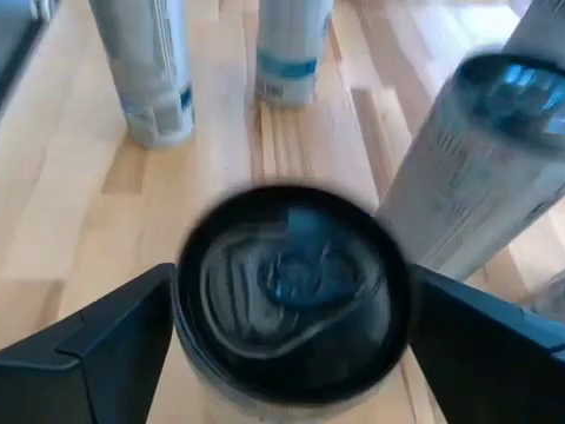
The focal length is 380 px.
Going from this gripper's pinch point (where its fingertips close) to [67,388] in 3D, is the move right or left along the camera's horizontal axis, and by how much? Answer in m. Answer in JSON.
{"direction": "left", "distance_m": 0.033}

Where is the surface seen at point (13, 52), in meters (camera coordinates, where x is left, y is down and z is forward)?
(0.270, -0.161, 0.361)

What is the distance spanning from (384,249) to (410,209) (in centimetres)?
7.4

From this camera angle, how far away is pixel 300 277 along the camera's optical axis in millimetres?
95

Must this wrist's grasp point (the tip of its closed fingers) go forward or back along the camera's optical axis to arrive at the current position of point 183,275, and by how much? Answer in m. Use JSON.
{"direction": "back", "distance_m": 0.019}

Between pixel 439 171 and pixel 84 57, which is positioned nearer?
pixel 439 171

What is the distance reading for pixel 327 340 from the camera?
0.089 m

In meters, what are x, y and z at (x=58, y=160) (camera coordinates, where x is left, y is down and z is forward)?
(0.179, -0.041, 0.290)

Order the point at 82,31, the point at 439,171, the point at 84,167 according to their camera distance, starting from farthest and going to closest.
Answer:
1. the point at 82,31
2. the point at 84,167
3. the point at 439,171

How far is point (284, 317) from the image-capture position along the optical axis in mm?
90

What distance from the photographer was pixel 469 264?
168 mm

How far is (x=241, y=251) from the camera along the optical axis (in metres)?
0.097

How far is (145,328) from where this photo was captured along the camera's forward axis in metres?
0.079

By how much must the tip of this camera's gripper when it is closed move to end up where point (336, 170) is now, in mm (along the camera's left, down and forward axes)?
(-41, -52, 206)

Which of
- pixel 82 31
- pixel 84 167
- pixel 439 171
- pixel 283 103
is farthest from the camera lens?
pixel 82 31

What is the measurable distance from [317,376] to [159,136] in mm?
254

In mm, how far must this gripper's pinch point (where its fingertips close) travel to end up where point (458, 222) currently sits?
77

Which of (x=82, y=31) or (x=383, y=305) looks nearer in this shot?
(x=383, y=305)

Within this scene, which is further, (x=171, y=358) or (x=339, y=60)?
(x=339, y=60)

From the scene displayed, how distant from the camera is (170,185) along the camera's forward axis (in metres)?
0.289

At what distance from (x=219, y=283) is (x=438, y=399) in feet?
0.186

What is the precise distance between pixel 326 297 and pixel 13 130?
1.080 ft

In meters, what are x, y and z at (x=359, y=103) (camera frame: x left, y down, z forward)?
(-0.072, -0.103, 0.366)

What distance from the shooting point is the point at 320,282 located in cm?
9.5

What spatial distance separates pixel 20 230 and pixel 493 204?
28.2 centimetres

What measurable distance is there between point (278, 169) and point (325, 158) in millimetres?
42

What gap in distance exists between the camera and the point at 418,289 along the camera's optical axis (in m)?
0.094
